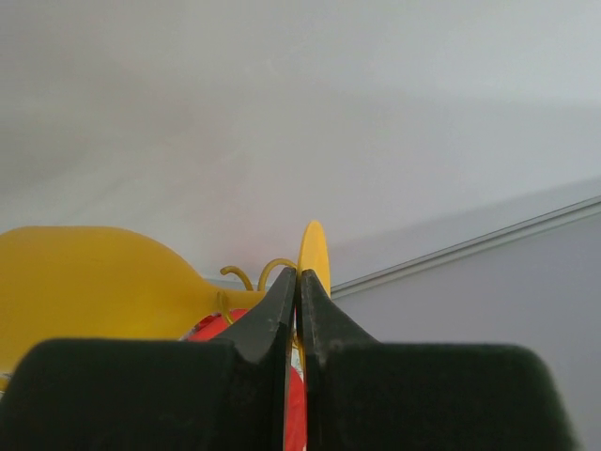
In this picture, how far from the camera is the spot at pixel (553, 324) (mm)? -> approx. 745 millimeters
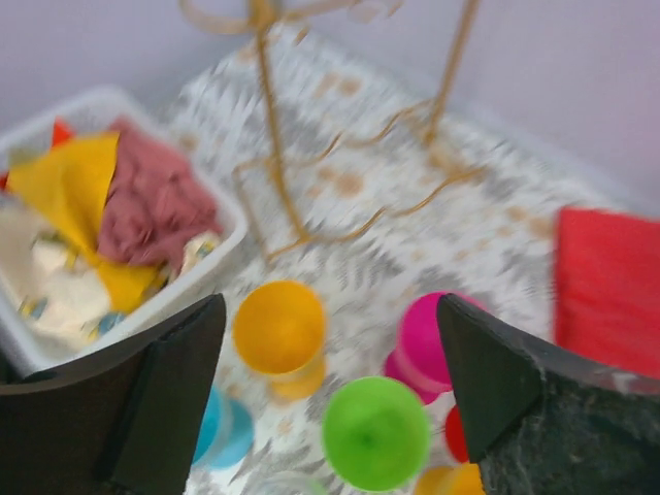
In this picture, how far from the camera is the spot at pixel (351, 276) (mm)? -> approx. 550 millimeters
